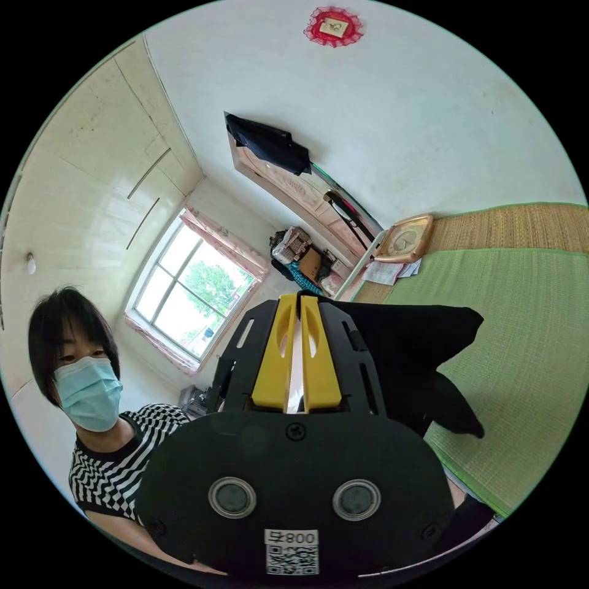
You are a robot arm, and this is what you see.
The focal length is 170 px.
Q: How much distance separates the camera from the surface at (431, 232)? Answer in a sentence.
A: In this image, the depth of the surface at (431, 232) is roughly 38.0 in.
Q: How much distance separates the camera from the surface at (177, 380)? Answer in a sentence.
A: In this image, the depth of the surface at (177, 380) is roughly 161.3 in.
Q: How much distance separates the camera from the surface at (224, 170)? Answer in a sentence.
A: In this image, the depth of the surface at (224, 170) is roughly 100.4 in.
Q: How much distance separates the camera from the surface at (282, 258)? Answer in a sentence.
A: In this image, the depth of the surface at (282, 258) is roughly 125.4 in.
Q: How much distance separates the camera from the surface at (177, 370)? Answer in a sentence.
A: In this image, the depth of the surface at (177, 370) is roughly 159.5 in.
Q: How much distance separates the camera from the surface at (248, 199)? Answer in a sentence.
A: In this image, the depth of the surface at (248, 199) is roughly 127.9 in.
